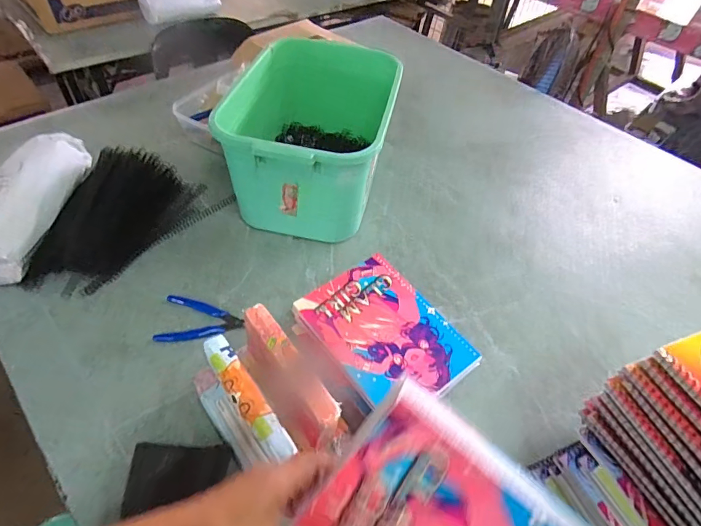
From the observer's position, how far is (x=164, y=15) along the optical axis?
163.9cm

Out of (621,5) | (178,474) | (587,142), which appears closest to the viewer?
(178,474)

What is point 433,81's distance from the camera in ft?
3.517

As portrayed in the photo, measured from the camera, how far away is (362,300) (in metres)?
0.544

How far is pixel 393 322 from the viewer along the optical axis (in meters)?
0.524

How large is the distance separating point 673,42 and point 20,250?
7.552 feet

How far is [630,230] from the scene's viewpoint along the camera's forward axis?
77.1 cm

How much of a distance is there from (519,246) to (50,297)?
735 millimetres

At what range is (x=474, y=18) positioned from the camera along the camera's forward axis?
94.22 inches

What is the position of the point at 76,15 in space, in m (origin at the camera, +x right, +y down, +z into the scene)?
(-1.000, -0.906, 1.493)

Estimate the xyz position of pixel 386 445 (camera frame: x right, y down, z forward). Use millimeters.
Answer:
(25, 126, 282)

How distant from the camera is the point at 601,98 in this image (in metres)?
2.127

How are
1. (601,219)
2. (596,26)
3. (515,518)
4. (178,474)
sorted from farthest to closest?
(596,26)
(601,219)
(178,474)
(515,518)

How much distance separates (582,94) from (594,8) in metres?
0.356

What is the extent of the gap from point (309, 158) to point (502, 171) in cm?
50.7

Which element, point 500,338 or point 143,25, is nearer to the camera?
point 500,338

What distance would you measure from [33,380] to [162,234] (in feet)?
0.863

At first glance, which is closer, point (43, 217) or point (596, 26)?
point (43, 217)

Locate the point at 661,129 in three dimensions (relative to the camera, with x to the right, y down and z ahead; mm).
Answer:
(1506, -648, 1980)

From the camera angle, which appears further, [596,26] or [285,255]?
[596,26]

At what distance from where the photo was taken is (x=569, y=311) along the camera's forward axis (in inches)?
24.82

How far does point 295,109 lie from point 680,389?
0.782 metres

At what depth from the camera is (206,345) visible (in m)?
0.422
